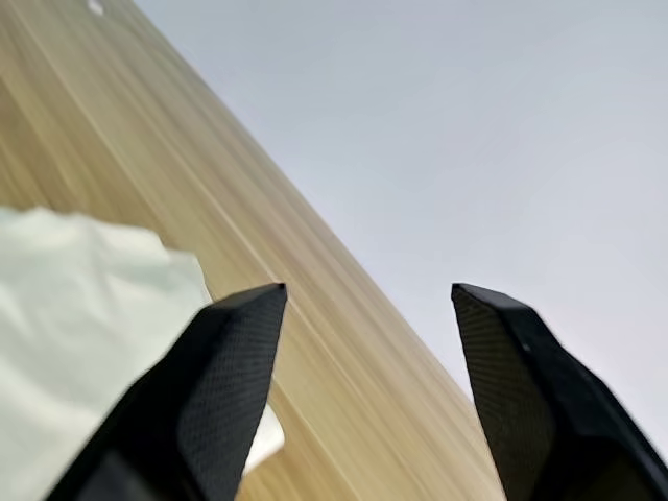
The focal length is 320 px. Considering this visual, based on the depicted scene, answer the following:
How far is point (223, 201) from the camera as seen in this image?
403 mm

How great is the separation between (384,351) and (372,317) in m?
0.066

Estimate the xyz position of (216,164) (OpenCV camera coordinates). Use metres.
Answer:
(-0.174, -0.149, 0.453)

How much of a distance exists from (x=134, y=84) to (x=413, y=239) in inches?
18.68

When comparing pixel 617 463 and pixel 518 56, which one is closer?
pixel 617 463

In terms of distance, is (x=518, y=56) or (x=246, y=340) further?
(x=518, y=56)

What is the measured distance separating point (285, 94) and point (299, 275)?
0.352m

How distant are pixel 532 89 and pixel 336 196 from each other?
345mm

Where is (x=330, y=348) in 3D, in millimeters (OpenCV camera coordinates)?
(-10, 96, 386)

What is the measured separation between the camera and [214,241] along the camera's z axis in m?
0.342

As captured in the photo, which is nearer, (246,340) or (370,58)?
(246,340)

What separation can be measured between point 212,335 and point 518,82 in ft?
1.905

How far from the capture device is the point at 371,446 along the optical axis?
330 millimetres

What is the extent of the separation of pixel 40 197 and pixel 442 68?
0.534m

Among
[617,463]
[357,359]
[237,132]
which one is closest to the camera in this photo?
[617,463]

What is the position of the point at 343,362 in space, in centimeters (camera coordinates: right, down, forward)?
(0.6, 11.5, 38.7)

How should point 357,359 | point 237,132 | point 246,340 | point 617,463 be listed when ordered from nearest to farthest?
point 617,463
point 246,340
point 357,359
point 237,132

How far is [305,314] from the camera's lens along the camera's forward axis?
39.0cm

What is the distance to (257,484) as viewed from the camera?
0.224 metres

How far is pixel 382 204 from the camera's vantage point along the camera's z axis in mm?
577

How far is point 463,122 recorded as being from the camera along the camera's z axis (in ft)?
1.661

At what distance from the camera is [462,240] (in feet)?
1.796

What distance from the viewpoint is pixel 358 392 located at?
0.370 m
